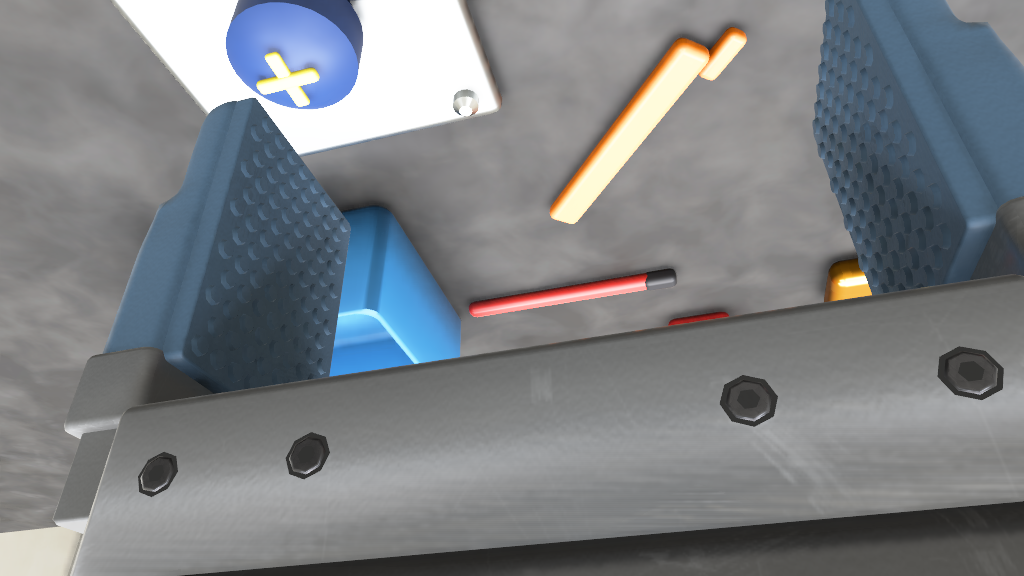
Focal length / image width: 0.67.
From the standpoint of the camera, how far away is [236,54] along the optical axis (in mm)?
275

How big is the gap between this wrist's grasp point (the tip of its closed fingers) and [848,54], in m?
0.050

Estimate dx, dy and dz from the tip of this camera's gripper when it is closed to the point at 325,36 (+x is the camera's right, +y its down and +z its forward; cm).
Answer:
(-7.8, -6.6, 14.2)

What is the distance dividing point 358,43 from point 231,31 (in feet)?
0.159

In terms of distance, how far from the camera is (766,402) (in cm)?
6.1

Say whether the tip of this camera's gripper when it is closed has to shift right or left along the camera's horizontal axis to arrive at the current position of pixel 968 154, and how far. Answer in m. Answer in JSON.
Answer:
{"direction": "right", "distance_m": 0.045}

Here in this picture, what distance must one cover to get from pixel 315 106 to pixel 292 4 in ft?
0.146

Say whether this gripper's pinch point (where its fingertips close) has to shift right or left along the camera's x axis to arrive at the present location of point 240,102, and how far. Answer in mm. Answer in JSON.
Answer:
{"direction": "left", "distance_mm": 53}

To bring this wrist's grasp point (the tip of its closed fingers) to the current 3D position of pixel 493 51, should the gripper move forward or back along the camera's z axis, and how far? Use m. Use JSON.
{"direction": "forward", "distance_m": 0.192}

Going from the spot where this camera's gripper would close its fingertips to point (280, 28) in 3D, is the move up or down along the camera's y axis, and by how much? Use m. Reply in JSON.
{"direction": "up", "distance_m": 0.067}

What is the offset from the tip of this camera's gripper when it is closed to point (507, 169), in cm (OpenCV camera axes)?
(-0.8, -3.3, 25.6)

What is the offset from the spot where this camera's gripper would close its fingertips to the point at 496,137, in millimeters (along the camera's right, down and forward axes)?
(-14, -47, 236)

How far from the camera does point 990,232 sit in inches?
2.91

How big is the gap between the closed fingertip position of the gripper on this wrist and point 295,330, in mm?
59

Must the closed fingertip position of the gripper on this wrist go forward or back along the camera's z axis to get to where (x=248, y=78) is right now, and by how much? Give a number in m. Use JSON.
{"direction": "forward", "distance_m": 0.155}

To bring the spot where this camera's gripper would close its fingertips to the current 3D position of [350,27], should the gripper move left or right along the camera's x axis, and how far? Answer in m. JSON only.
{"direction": "left", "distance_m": 0.071}

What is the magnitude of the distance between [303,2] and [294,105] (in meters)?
0.044

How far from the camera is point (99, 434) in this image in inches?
3.52

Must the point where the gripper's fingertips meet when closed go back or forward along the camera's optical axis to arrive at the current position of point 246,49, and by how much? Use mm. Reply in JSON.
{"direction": "forward", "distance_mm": 143}

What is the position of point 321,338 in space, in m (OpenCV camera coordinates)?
(-0.035, 0.009, 0.130)
